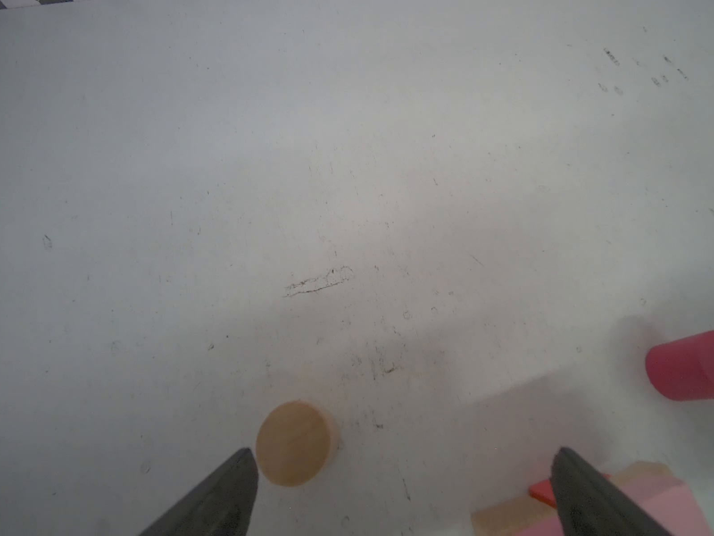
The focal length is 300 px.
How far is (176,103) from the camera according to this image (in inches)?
9.75

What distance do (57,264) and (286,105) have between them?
0.548ft

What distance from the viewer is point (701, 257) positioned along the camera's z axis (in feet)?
0.551

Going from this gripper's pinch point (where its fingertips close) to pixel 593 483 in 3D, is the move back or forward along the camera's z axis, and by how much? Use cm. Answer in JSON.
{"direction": "back", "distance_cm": 2.4}

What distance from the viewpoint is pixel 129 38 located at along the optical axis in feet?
0.922

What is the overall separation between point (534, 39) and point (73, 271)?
1.242 feet

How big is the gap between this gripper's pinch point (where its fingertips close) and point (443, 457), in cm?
6.1

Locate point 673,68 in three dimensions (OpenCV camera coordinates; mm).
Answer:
(282, -169, 245)

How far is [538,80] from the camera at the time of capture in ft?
0.804

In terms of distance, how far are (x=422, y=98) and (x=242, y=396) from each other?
23.1 centimetres

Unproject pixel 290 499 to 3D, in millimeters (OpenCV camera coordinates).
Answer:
(-30, 99, 134)

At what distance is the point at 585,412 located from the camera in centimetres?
13.7

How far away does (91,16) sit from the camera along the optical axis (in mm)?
295

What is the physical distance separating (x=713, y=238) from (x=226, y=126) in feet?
1.129

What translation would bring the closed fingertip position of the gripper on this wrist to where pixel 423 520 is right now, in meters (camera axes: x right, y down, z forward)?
(0.017, 0.049, 0.037)

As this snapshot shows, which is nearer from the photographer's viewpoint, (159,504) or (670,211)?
(159,504)

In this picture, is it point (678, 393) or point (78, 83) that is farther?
point (78, 83)

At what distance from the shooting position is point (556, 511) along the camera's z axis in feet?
0.239

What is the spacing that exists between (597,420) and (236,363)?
7.47 inches

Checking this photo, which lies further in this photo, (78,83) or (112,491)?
(78,83)

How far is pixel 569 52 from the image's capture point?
0.259 meters

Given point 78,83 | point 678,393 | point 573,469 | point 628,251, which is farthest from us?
point 78,83

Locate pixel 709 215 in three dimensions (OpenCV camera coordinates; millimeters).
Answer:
(248, -37, 181)

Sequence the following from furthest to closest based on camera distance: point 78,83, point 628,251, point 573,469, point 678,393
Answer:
1. point 78,83
2. point 628,251
3. point 678,393
4. point 573,469

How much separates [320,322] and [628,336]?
17.7cm

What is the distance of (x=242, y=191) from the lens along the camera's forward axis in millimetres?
210

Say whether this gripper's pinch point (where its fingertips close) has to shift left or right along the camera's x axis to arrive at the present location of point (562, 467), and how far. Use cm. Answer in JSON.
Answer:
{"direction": "right", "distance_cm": 4.5}
